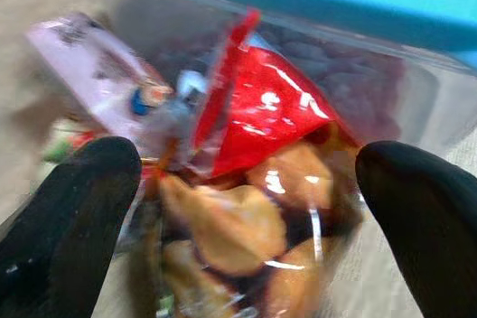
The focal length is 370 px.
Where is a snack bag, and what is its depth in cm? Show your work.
Location: (250, 230)
Edge pixels: (188, 162), (342, 247)
Span in the image = sqrt((342 - 188)^2 + (247 - 162)^2) = 176 px
True span: about 4.9 cm
Distance from the camera = focal length * true span / span in the image = 370 * 4.9 / 176 = 10.3 cm
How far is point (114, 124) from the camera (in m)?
0.129
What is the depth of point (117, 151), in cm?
8.9
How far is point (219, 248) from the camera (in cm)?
9.5
